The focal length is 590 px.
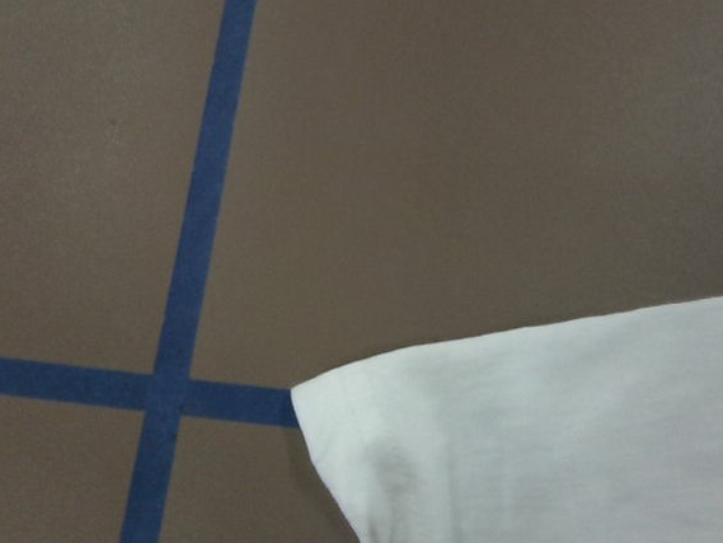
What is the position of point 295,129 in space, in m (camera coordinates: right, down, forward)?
(-0.020, -0.044, 0.182)

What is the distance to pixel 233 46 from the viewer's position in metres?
0.189

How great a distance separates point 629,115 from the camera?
183 mm

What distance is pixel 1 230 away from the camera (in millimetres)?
174

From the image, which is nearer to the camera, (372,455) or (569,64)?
(372,455)

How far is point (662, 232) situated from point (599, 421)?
0.060 meters

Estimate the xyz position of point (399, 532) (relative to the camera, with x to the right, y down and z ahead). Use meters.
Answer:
(0.010, 0.066, 0.149)

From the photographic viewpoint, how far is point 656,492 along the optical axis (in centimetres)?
15.5

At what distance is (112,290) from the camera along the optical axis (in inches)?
6.68

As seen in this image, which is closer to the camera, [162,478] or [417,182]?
[162,478]

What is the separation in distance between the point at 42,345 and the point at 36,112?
0.235ft

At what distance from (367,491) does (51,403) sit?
0.089 metres

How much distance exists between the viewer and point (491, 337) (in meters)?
0.166

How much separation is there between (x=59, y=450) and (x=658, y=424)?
0.163 metres

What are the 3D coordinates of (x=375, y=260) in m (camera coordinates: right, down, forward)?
(0.004, -0.003, 0.172)

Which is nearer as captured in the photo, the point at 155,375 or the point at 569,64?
the point at 155,375

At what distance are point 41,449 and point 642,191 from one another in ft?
0.610

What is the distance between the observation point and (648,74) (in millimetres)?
187

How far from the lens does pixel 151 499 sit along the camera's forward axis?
0.156 metres

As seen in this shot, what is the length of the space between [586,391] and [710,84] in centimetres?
10.8

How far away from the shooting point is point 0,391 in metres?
0.163
